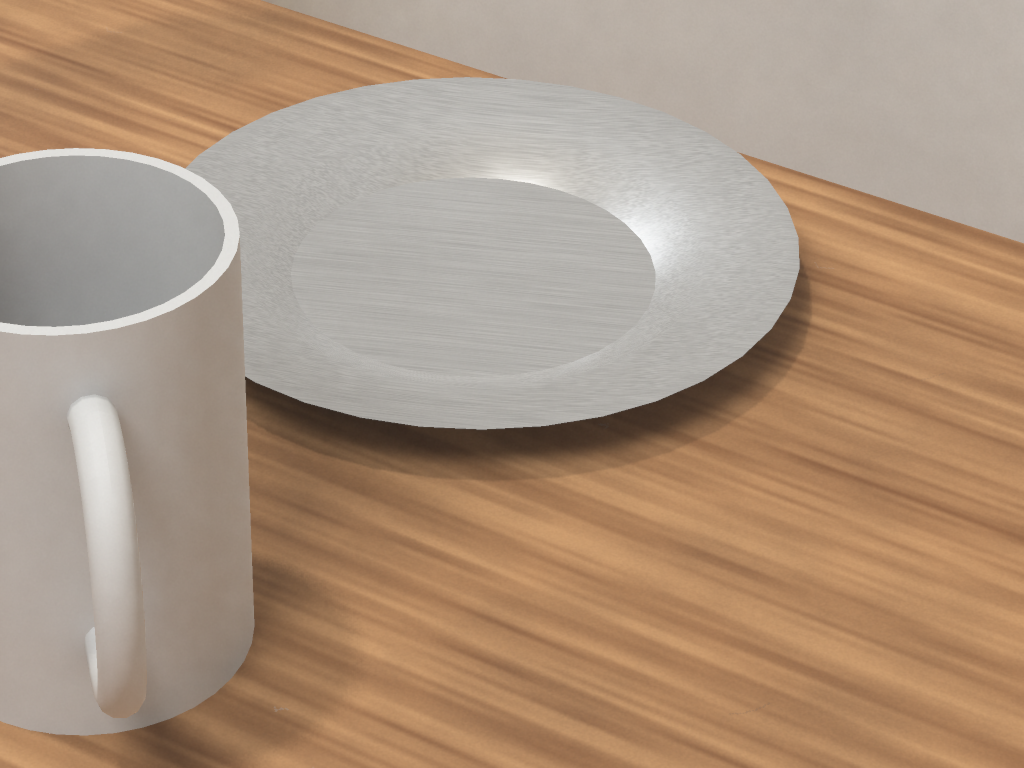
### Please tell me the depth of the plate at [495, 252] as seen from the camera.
815 mm

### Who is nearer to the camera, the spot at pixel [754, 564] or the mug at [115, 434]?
the mug at [115, 434]

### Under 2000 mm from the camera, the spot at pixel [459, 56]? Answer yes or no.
yes

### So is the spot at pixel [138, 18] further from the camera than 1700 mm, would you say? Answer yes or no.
no

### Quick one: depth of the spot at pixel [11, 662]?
655 mm

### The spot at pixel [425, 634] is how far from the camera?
693 mm

